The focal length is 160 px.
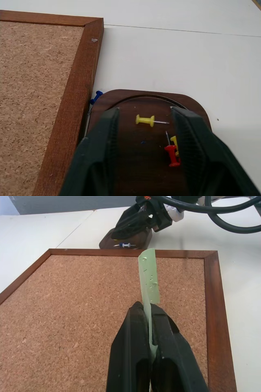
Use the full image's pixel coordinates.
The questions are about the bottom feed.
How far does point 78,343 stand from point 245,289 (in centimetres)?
18.0

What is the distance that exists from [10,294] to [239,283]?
29.7cm

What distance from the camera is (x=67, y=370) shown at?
5.48 inches

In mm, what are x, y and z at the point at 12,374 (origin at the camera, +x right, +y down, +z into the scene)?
(-108, 72, 145)

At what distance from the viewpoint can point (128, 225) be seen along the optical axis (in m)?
0.248

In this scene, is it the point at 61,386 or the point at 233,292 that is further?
the point at 233,292

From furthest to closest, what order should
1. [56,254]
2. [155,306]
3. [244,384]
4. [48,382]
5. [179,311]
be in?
[56,254]
[179,311]
[48,382]
[244,384]
[155,306]

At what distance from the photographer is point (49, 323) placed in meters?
0.179

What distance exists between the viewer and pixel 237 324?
0.470 feet

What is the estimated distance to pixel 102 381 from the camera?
5.06 inches

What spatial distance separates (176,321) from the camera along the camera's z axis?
15.7cm

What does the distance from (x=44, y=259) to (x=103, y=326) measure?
0.195m

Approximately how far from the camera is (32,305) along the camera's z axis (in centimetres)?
20.5

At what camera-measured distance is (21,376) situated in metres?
0.142

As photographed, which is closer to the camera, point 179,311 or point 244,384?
point 244,384

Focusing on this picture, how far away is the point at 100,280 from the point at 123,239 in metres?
0.093

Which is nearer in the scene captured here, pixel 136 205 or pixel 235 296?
pixel 235 296

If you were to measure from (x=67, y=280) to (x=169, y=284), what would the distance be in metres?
0.142

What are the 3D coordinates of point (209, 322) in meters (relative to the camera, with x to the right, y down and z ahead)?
(0.072, 0.025, 0.145)

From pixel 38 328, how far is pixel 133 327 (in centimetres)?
15.1

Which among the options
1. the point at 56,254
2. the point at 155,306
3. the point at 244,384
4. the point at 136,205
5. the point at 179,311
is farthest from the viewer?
the point at 56,254

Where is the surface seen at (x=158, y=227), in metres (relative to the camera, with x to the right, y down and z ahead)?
(0.044, -0.106, 0.249)

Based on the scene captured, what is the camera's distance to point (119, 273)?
22.3cm
